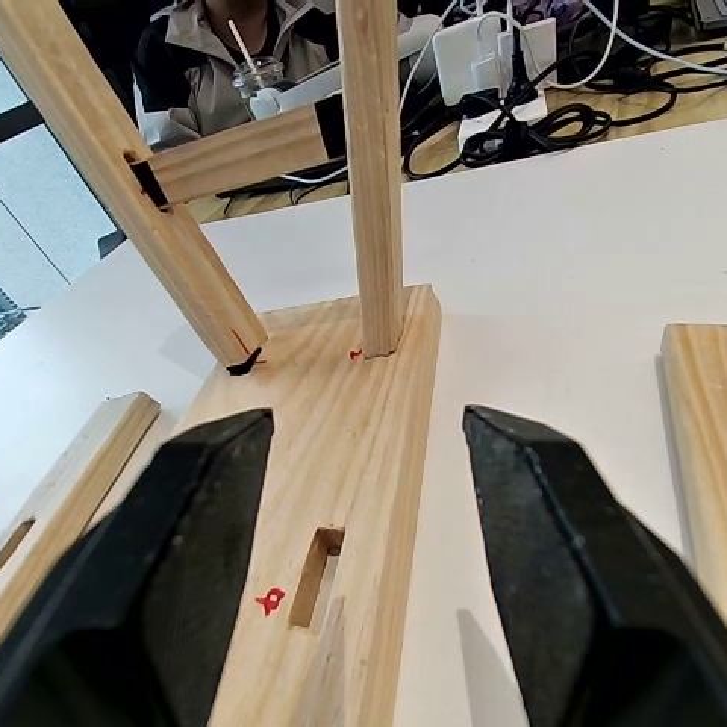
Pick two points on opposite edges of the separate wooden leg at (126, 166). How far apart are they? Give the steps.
Real size ~ 3.6 cm
Opposite edges: (93, 189), (150, 151)
Size in the image = sqrt((150 - 93)**2 + (189 - 151)**2) = 69 px
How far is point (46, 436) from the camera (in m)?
0.349
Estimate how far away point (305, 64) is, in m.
0.997
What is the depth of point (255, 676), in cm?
14.7
